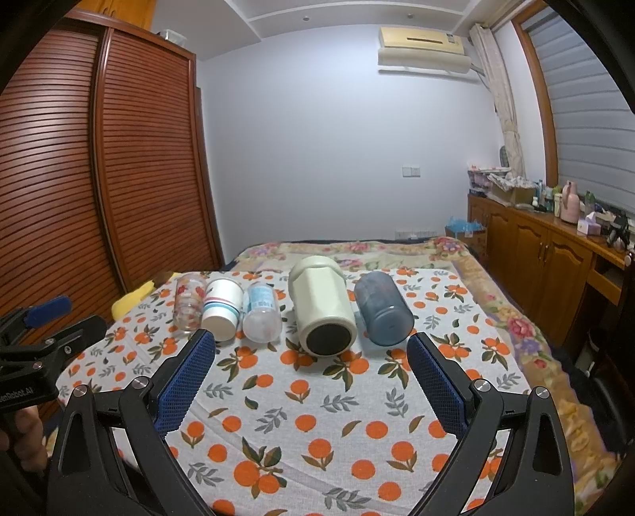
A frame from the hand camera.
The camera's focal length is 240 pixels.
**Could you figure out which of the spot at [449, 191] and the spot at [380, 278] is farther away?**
The spot at [449, 191] is farther.

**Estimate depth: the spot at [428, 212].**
That's 2.12 m.

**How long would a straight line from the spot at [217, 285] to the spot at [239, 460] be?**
The distance is about 0.26 m.

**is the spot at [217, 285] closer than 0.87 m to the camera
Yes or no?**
yes

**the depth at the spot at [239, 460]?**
The camera is 0.16 m from the spot at [239, 460].

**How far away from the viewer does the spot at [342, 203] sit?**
The depth is 2.23 m.

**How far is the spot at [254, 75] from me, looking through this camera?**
That's 1.84 m.

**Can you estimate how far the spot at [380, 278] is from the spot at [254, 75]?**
roughly 2.48 m

